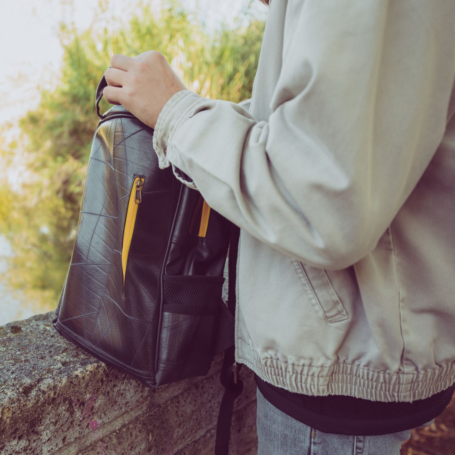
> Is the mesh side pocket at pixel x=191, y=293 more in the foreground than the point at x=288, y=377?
Nope
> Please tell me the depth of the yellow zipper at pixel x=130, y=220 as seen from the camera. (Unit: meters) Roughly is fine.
Estimated at 0.74 m.
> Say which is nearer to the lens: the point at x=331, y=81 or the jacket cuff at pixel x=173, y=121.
The point at x=331, y=81 is nearer the lens.
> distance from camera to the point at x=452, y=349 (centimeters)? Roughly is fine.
65 cm or so.
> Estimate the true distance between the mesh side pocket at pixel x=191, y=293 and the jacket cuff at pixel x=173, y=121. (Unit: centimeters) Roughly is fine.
~25 cm
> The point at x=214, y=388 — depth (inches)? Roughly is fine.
Close to 39 in.
